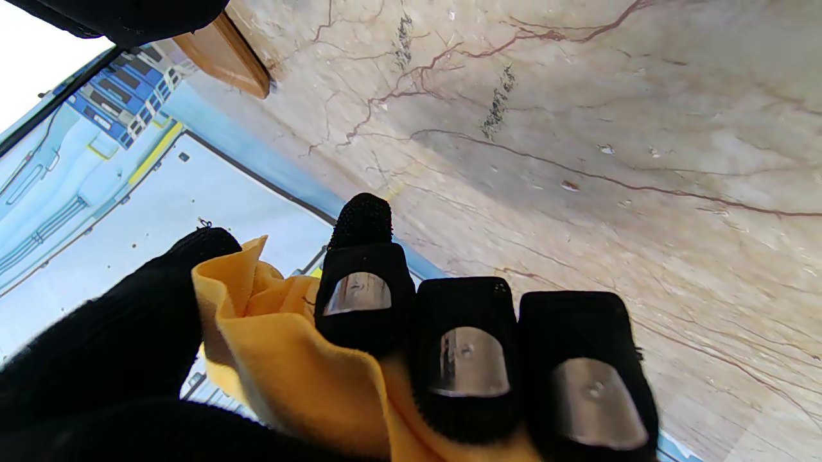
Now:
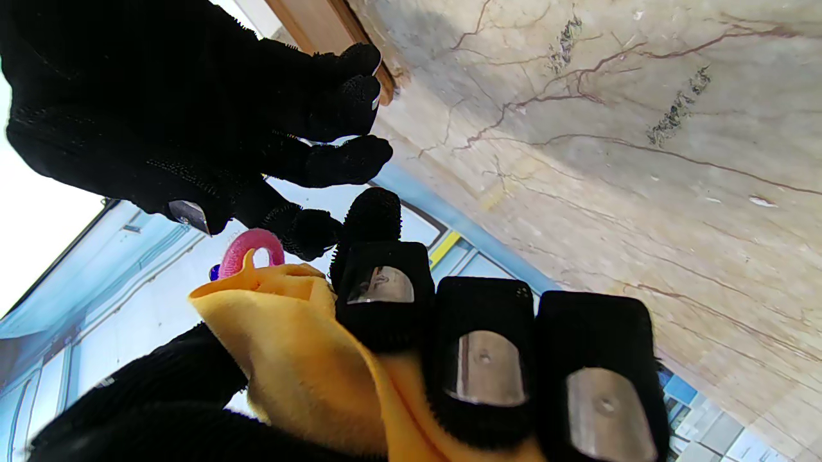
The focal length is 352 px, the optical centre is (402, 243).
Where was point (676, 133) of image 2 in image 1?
[501, 128]
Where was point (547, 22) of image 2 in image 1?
[385, 18]
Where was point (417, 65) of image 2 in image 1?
[285, 57]
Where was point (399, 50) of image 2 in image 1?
[266, 40]
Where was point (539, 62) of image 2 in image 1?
[387, 58]
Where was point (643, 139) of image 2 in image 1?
[479, 133]
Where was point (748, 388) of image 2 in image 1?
hidden
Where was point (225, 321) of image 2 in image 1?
moved
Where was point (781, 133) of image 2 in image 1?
[570, 126]
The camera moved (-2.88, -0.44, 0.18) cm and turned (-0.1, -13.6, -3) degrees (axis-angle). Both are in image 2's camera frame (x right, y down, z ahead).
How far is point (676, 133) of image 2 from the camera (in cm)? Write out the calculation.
In image 1: (501, 128)
Lens distortion: small
With the camera's turn undone = (501, 128) rotated by (0.1, 13.6, 3) degrees = (607, 123)
Parallax in x = 607 - 676 = -69 px
Pixels from centre = 607 - 402 = 205 px
Depth = (focal length * move right - pixels from centre * move ahead) / parallax = (352 * (-2.88) - 205 * 0.18) / (-69) = (-1013.76 - 36.9) / (-69) = -1050.66 / (-69) = 15.2 cm
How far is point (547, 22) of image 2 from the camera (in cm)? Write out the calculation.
In image 1: (385, 18)
Lens distortion: small
With the camera's turn undone = (385, 18) rotated by (0.1, 13.6, 3) degrees = (482, 14)
Parallax in x = 482 - 547 = -65 px
Pixels from centre = 482 - 402 = 80 px
Depth = (focal length * move right - pixels from centre * move ahead) / parallax = (352 * (-2.88) - 80 * 0.18) / (-65) = (-1013.76 - 14.4) / (-65) = -1028.16 / (-65) = 15.8 cm
